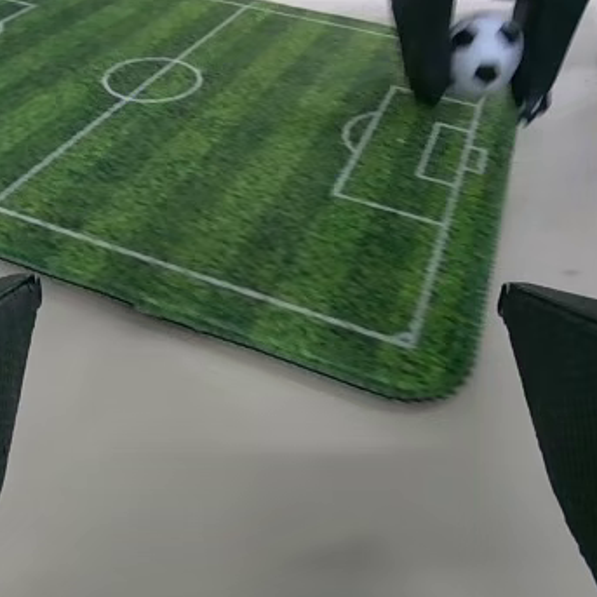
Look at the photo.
What's the grasp width for the ball?
a) 0.033 m
b) 0.019 m
b
Looking at this photo, what's the depth of the ball?
a) 0.186 m
b) 0.120 m
a
